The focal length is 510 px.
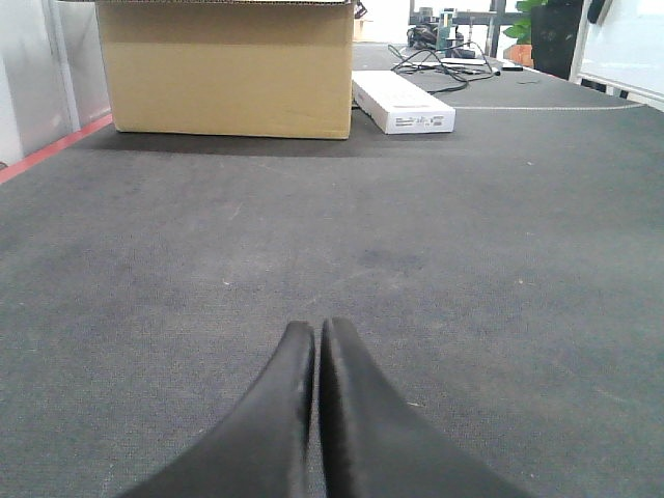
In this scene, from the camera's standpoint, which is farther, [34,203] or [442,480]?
[34,203]

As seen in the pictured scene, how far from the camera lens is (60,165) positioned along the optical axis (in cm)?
81.5

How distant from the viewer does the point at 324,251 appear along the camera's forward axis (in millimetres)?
548

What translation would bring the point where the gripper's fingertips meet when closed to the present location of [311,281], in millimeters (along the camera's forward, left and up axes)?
(367, 8, -23)

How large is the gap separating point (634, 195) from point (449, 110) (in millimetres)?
407

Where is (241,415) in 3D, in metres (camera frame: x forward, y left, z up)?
(0.078, 0.012, -0.029)

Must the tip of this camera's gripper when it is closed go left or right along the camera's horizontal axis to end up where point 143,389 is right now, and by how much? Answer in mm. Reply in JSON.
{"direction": "left", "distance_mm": 120}

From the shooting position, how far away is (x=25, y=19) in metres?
0.844

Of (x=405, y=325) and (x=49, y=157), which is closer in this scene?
(x=405, y=325)

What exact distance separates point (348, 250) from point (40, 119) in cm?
64.8

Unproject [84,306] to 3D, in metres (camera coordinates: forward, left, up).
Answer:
(0.444, 0.202, -0.069)

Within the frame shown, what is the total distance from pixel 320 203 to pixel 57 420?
41.6 cm

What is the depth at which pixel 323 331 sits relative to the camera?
0.109 metres

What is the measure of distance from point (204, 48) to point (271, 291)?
60.7 centimetres

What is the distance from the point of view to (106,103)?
1.102 meters

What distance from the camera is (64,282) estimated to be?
18.95 inches

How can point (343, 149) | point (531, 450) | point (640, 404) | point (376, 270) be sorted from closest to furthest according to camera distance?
point (531, 450), point (640, 404), point (376, 270), point (343, 149)

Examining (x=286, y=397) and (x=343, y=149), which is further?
(x=343, y=149)

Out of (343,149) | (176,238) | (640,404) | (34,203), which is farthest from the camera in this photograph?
(343,149)

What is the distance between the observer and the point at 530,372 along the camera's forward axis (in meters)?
0.372

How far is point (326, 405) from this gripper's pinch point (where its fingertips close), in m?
0.014

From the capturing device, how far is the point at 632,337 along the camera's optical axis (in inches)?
16.24

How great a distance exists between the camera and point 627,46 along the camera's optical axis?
1.460m

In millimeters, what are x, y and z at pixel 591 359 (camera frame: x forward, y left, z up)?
(387, -202, -99)

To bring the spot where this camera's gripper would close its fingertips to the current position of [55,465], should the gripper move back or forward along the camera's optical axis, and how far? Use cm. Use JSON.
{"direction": "forward", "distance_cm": 17.5}

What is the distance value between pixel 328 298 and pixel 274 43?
60.0 cm

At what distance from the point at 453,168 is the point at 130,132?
0.619 metres
